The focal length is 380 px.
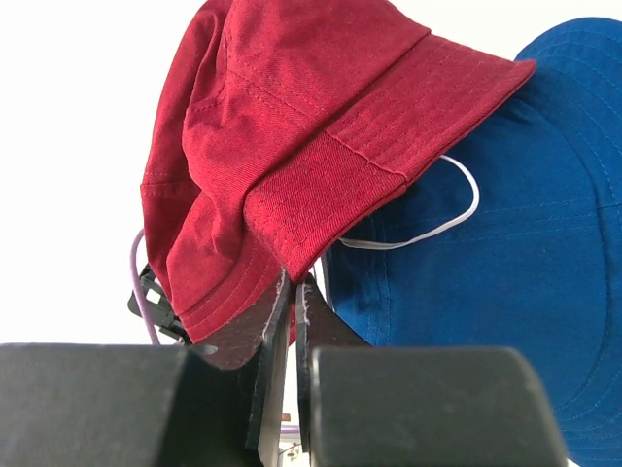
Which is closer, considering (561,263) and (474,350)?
(474,350)

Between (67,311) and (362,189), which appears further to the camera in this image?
(67,311)

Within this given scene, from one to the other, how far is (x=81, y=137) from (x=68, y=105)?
0.158 ft

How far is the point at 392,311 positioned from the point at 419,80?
0.306ft

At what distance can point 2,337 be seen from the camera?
2.104 feet

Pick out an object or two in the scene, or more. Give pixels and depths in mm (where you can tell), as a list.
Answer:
- white cord (437, 230)
- blue hat (506, 224): 148 mm
- red hat (292, 156): 145 mm

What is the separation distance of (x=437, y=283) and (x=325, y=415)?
135 millimetres

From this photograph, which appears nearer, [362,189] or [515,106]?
[362,189]

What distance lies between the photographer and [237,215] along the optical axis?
152mm

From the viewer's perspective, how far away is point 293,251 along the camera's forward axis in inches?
5.20

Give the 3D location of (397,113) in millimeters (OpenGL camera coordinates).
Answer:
(32, 47, -141)

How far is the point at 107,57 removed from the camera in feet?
1.84

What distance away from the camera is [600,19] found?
0.17 metres

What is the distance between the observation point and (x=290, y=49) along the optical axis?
6.15 inches

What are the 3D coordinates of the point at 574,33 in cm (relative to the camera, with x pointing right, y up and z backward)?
(12.4, 9.7, -17.7)

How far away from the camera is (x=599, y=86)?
15.3cm

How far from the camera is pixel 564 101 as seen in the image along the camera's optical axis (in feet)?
0.52

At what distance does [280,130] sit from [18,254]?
659mm
